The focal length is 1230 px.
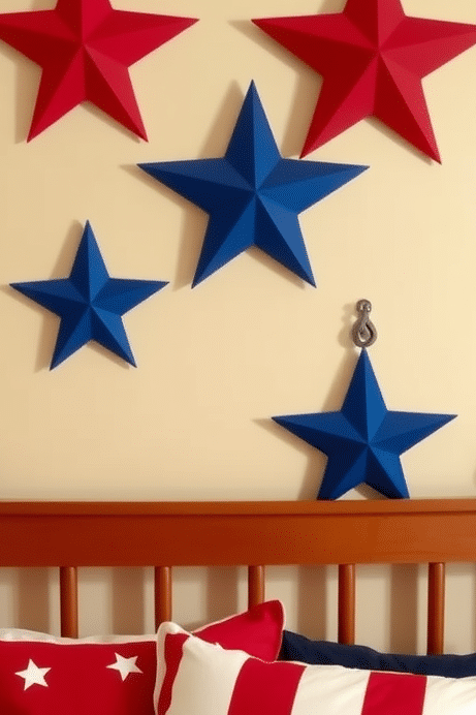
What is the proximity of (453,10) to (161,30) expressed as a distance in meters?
0.53

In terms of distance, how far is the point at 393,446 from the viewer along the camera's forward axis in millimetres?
2257

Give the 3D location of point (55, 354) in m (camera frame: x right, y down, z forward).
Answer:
(-0.33, 0.00, 2.21)

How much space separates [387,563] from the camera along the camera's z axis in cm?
222

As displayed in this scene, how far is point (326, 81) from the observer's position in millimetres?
2235

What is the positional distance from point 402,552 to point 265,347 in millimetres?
445

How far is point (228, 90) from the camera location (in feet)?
7.33

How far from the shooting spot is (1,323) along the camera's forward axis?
2211 mm

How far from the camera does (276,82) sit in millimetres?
2246

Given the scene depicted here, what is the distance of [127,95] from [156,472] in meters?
0.67

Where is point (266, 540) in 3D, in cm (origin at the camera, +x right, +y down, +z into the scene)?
(5, 33, 218)

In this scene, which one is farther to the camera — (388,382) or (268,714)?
(388,382)

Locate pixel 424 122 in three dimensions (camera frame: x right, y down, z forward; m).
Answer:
(0.34, -0.42, 2.24)

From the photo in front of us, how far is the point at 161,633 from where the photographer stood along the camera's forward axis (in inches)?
78.4

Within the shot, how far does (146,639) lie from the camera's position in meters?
2.08

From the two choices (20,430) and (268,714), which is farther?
(20,430)

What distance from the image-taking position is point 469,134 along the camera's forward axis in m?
2.28

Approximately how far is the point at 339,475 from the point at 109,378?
452 millimetres

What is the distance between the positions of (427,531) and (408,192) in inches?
24.3

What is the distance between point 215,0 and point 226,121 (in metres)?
0.21

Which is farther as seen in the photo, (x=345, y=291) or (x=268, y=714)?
(x=345, y=291)
